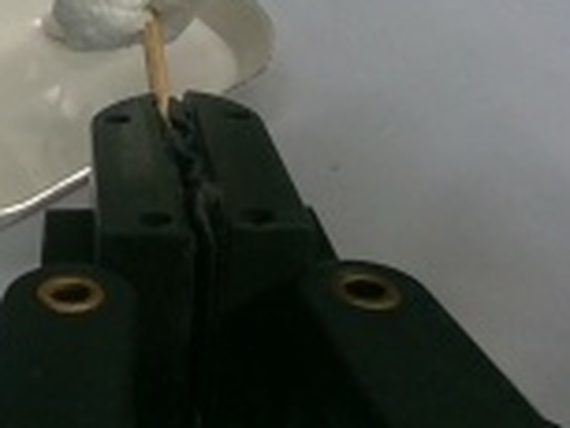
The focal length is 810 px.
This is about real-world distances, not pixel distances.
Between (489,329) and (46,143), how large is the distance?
0.146m

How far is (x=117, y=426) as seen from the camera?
0.187 feet

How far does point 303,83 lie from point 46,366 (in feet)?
0.826

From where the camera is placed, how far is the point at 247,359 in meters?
0.082

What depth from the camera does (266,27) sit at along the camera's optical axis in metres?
0.288

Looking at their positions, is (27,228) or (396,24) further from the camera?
(396,24)

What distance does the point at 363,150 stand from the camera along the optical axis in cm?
29.3

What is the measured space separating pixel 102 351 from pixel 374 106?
0.837ft

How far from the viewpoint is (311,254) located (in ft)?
0.266

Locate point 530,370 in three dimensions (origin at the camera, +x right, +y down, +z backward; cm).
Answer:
(6.9, 4.5, -26.2)

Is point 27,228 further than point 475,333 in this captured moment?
No

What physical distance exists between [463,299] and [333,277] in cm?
19.9

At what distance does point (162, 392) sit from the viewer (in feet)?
0.264

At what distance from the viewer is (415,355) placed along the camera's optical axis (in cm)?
6.9

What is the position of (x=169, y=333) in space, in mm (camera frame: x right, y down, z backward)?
(-11, 12, -79)

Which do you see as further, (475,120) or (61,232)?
(475,120)

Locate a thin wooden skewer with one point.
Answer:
[154,65]

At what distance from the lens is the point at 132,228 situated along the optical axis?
77mm
